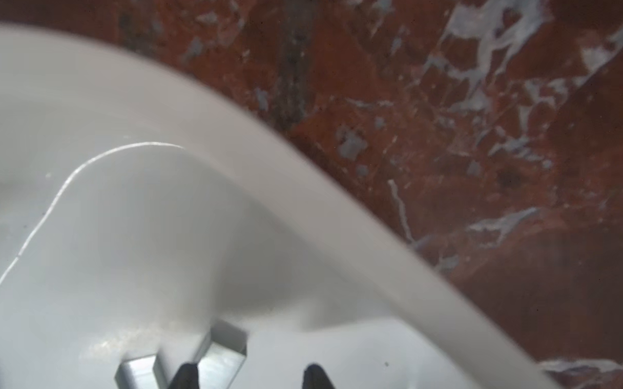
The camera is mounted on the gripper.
[INFO] camera depth of pixel column 340, row 151: 10.1 cm
[INFO] pixel column 201, row 277 distance from lens: 10.0 cm
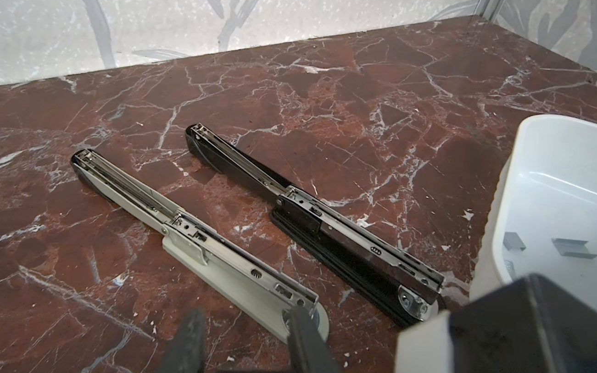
[INFO] camera depth of pixel column 507, row 353: 7.4 cm
[INFO] pixel column 232, row 129 distance from lens: 38.6 cm
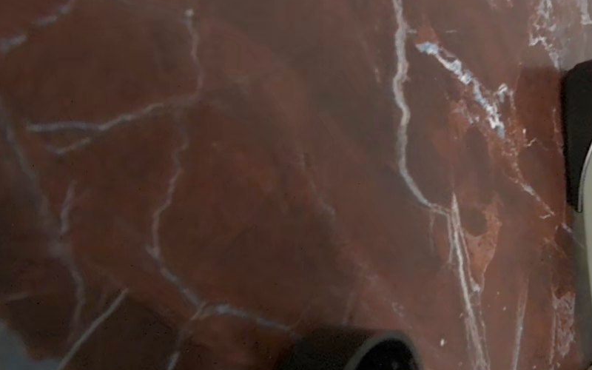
[INFO] camera depth of pixel column 453, row 278: 15.7 cm
[INFO] pixel column 515, row 286 distance from lens: 18.1 cm
